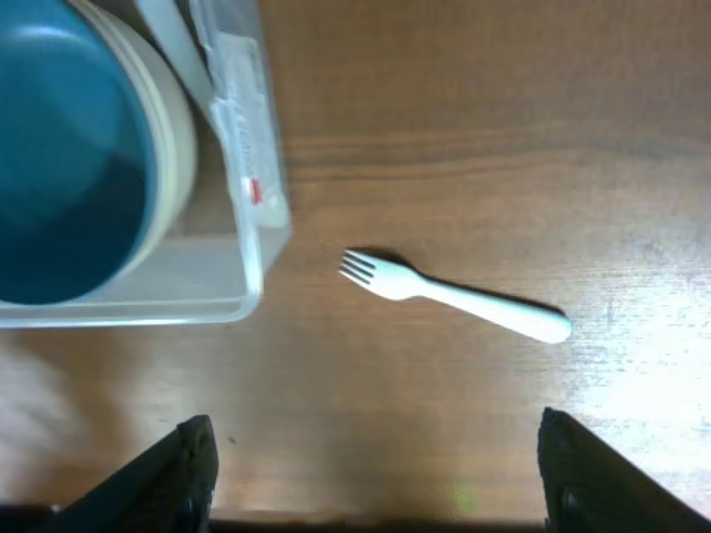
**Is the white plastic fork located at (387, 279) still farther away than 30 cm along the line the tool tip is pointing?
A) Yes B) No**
B

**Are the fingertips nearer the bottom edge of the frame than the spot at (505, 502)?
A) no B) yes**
A

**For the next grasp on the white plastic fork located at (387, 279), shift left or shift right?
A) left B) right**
B

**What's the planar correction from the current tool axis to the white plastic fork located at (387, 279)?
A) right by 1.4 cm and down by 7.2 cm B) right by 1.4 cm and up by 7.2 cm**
A

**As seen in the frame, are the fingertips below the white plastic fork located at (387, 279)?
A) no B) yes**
B

